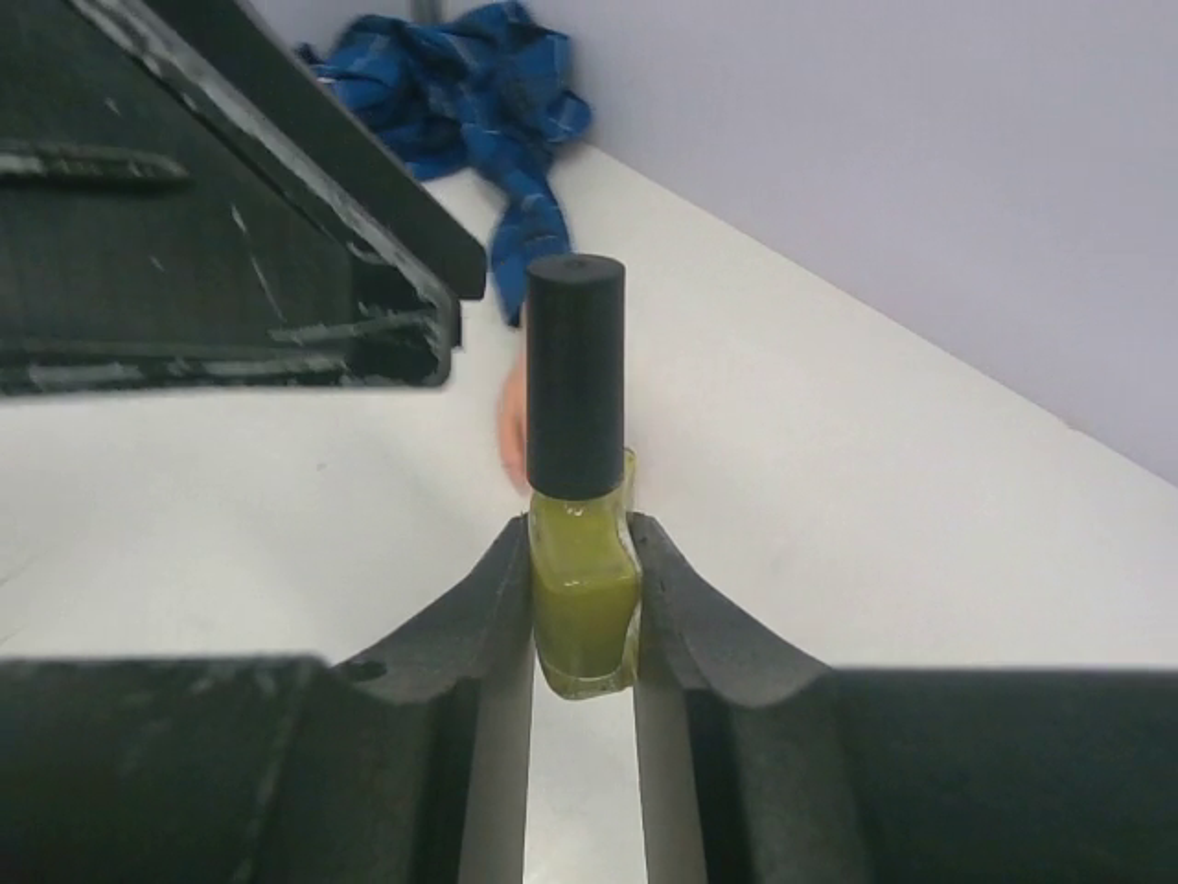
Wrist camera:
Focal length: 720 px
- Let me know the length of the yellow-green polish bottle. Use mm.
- The object referred to as the yellow-green polish bottle is roughly 72mm long.
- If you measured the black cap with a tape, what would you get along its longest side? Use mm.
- Measured along its longest side, the black cap is about 38mm.
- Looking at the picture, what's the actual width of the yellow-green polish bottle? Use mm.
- The width of the yellow-green polish bottle is 18mm.
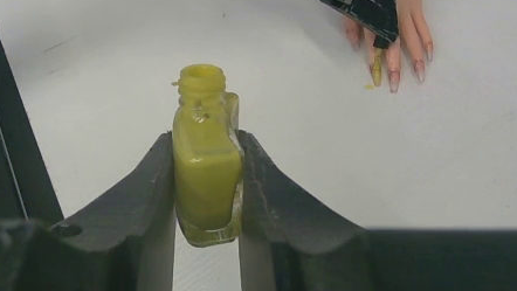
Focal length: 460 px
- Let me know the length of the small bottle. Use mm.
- The object referred to as the small bottle is roughly 48mm long.
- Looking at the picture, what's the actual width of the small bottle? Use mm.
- The width of the small bottle is 17mm.
